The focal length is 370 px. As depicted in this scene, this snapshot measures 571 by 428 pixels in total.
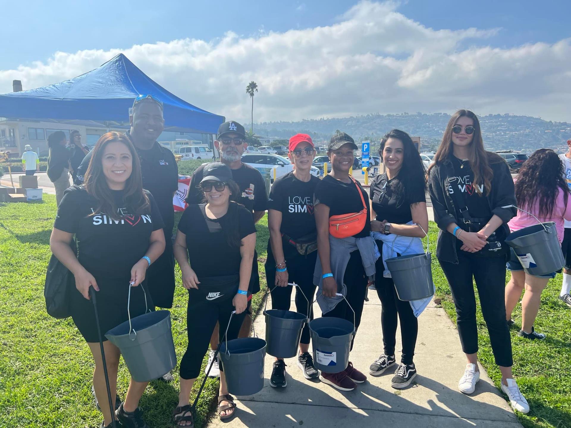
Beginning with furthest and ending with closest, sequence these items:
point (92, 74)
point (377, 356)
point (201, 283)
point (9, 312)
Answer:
point (92, 74) → point (9, 312) → point (377, 356) → point (201, 283)

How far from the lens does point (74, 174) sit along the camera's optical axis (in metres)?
8.19

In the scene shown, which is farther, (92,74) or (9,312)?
(92,74)

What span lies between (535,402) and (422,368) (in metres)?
0.84

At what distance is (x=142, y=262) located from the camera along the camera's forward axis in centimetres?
237

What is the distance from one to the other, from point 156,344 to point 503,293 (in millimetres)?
2490

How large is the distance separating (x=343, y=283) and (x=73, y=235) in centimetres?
197

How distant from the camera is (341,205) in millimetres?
2887

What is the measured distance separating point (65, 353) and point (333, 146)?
314 centimetres

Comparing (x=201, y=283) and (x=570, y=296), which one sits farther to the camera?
(x=570, y=296)

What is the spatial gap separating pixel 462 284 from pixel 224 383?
1974mm

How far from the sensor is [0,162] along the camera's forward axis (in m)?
34.5

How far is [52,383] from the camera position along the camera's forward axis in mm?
3031

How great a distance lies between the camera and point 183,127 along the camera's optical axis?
8133 mm

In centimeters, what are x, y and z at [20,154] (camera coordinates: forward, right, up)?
(4347, -3093, 691)

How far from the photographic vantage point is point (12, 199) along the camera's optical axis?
492 inches

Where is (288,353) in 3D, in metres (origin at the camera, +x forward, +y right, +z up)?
(2.71, 0.02, -1.02)

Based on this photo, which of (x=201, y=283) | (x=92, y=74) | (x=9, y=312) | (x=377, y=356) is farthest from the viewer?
(x=92, y=74)

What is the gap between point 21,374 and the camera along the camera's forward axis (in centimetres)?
317

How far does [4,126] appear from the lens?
166ft

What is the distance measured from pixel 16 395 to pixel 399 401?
295cm

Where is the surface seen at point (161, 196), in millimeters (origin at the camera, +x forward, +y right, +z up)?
(3195, -1061, 154)

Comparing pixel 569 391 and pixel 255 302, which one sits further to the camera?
pixel 255 302
